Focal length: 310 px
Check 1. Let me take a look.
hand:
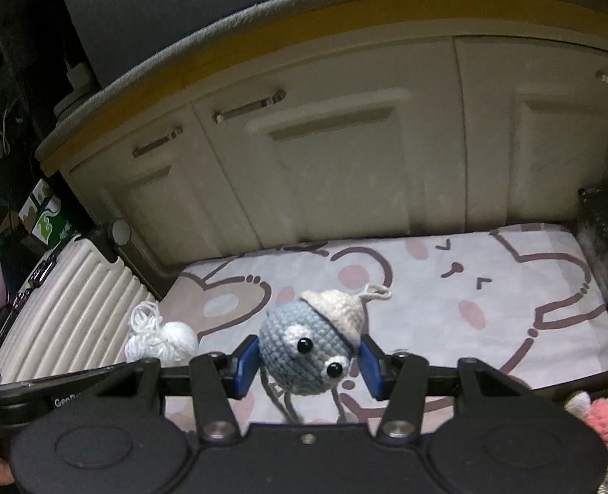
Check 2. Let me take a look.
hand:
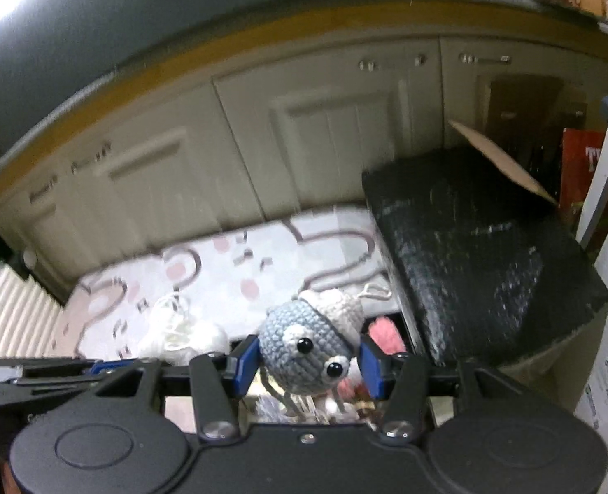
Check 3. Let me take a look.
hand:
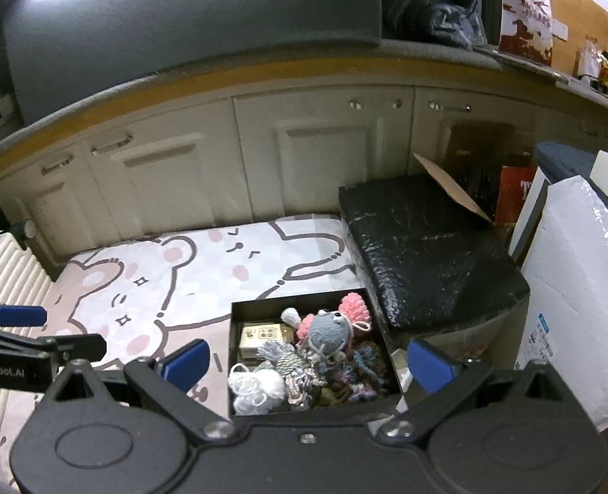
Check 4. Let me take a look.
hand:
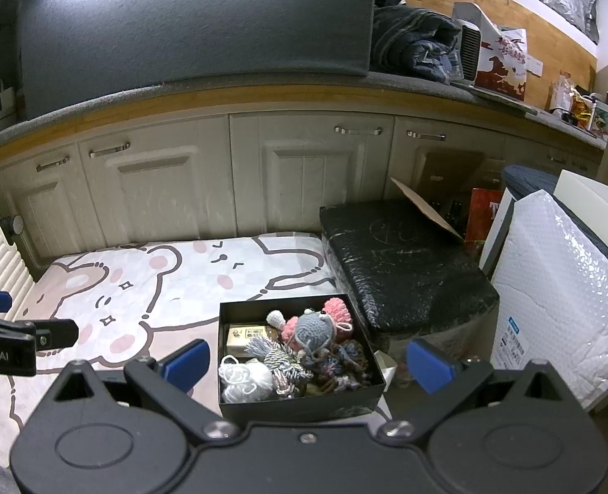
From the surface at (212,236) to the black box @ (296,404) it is 49.1 cm.
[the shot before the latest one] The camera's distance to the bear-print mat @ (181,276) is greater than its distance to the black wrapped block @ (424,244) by 10.0 cm.
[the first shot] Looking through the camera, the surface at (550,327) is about 26.4 cm away.
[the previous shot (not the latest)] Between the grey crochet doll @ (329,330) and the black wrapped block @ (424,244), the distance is 22.6 cm.
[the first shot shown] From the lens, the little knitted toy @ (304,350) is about 11.4 cm away.
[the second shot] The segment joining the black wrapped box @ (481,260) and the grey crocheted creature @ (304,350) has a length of 27.3 cm.
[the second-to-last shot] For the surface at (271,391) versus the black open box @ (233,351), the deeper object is the black open box @ (233,351).
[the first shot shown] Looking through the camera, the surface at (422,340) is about 32.1 cm away.
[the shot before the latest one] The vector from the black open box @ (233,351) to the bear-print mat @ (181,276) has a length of 25.3 cm.
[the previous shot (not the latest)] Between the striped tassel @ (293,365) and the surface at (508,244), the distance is 45.9 cm.
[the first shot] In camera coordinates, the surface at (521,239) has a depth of 37.1 cm.
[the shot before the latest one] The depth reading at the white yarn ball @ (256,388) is 30.4 cm.
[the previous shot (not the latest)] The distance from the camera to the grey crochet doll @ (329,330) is 35.0 cm.
